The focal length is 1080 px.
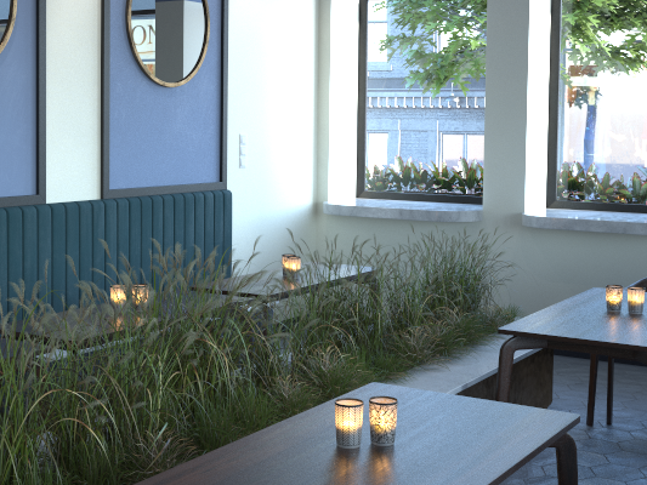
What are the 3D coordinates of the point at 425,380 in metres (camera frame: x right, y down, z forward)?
(0.45, 0.62, 4.92)

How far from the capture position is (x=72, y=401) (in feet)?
10.5

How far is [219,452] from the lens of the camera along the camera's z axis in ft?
9.34

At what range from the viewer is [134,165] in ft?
21.8

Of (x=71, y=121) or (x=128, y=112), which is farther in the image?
(x=128, y=112)

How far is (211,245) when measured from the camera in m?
7.30

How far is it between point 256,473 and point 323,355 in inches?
76.1

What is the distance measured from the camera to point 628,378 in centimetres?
711

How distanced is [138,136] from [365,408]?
3.76m

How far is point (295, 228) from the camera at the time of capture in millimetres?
8402

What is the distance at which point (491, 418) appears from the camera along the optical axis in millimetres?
3248

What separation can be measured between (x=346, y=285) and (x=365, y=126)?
4413 millimetres

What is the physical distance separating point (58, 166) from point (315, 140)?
9.56 feet

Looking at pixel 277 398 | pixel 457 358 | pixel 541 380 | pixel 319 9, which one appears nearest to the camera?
pixel 277 398

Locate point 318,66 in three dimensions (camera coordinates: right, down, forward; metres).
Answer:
(-0.04, -1.41, 8.54)

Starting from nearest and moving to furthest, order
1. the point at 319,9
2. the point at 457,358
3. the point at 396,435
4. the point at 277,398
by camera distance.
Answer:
1. the point at 396,435
2. the point at 277,398
3. the point at 457,358
4. the point at 319,9

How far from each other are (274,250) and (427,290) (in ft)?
8.60

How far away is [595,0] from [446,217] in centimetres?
194

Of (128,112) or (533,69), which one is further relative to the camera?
(533,69)

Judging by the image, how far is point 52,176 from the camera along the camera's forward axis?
237 inches

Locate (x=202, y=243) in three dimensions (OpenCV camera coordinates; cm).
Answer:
(-82, 0, 720)

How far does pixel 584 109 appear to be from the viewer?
316 inches

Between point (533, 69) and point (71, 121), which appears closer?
point (71, 121)
